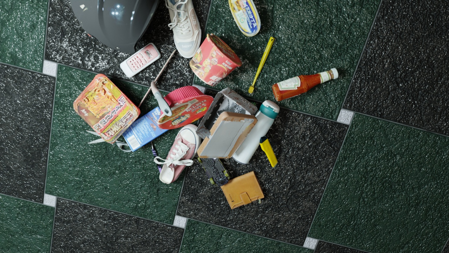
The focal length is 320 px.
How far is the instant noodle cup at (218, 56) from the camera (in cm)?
98.3
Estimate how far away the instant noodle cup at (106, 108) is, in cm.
105.8
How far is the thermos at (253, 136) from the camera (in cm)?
106.7
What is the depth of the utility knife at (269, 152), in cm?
108.5
